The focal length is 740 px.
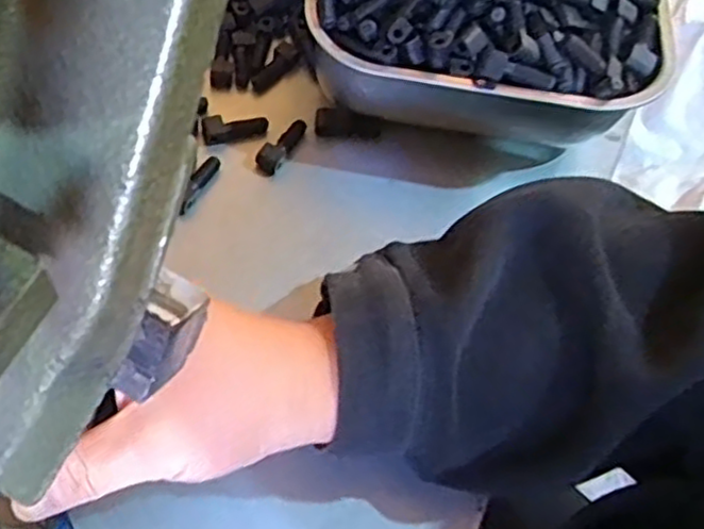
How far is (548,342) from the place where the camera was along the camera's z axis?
297 mm

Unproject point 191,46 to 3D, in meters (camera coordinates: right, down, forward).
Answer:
(-0.024, -0.034, 0.109)

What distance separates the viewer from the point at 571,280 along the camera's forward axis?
307 mm

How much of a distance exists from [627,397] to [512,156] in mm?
173

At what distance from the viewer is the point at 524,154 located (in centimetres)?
42.6

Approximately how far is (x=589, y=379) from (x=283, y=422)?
0.11 meters

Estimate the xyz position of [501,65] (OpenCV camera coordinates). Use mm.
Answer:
(68, -94, 359)

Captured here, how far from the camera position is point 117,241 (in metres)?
0.12

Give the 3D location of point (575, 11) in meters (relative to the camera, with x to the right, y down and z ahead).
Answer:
(0.108, -0.126, 0.382)

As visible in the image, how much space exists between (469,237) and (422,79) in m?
0.09

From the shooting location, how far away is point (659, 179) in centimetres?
144.8

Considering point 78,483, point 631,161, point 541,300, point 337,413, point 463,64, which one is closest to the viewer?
point 78,483

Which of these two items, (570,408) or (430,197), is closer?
(570,408)

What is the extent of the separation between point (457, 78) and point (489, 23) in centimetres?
3.4

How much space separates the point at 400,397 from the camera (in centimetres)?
27.6

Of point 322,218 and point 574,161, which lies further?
point 574,161

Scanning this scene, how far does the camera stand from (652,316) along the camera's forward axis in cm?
30.6

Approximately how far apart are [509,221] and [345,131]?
0.441 feet

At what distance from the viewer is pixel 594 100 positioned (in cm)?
36.3

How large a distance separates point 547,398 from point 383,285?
6.9 centimetres

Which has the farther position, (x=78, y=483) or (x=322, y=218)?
(x=322, y=218)

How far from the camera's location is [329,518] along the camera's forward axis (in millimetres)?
327

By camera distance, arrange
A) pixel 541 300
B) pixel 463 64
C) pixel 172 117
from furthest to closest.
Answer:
pixel 463 64, pixel 541 300, pixel 172 117
